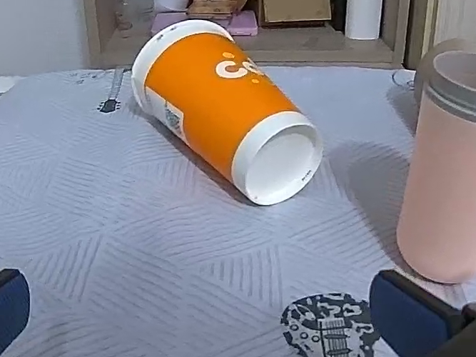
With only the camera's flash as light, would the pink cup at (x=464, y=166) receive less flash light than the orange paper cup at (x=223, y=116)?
No
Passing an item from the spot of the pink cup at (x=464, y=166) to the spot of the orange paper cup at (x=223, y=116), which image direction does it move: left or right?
Left
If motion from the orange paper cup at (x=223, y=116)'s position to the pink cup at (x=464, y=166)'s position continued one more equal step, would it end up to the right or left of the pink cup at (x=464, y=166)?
Right
